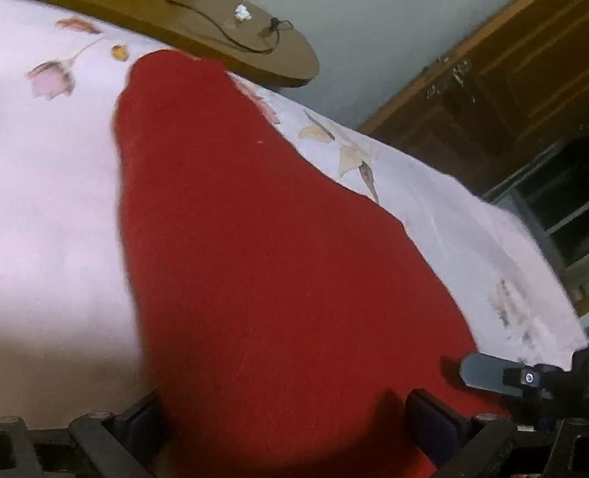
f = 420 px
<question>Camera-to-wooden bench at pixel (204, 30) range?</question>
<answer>Its depth is about 0.611 metres.</answer>
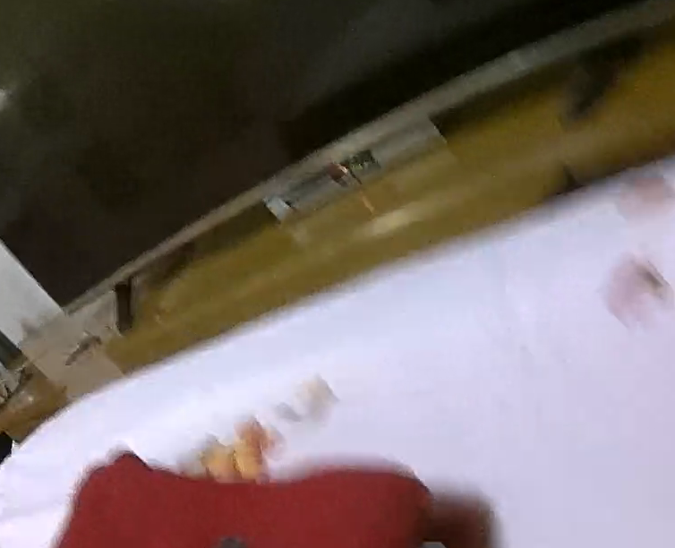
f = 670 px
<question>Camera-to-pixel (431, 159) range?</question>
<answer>Its depth is about 0.831 metres.</answer>
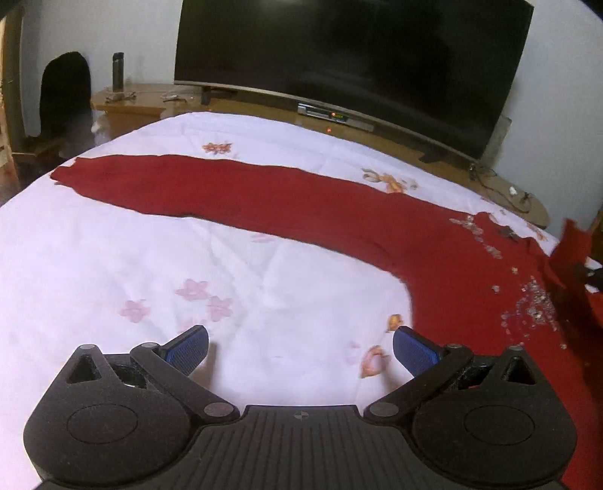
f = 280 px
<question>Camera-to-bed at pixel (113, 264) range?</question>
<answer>Its depth is about 0.181 metres.</answer>
